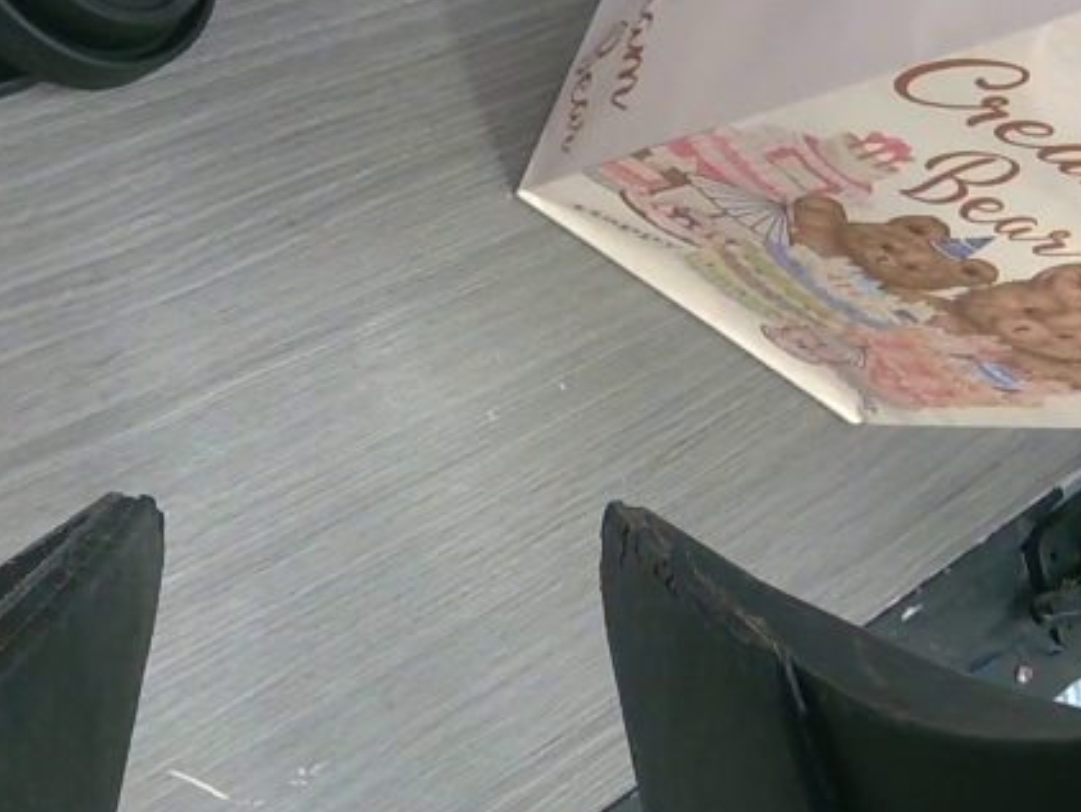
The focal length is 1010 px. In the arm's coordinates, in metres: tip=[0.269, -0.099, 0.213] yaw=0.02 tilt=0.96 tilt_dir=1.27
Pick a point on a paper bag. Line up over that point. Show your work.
Paper bag: pixel (890, 113)
Where the gripper would land: (131, 456)
Offset right in the picture ≈ 0.159 m
Offset up in the picture ≈ 0.091 m
Picture right, in the arm's axes = (cos(yaw), sin(yaw)) = (cos(0.02), sin(0.02)) = (1.000, 0.020)
Picture up, in the arm's axes = (-sin(yaw), cos(yaw)) = (-0.020, 1.000)
Move = offset right × picture right + offset up × picture up = 0.159 × (1.000, 0.020) + 0.091 × (-0.020, 1.000) = (0.157, 0.094) m
Target = tip + move = (0.269, -0.099) + (0.157, 0.094) = (0.426, -0.005) m
Length of the move = √(0.157² + 0.094²) = 0.183 m
Lined up already (within 0.02 m)? 0.183 ≥ 0.02, so no
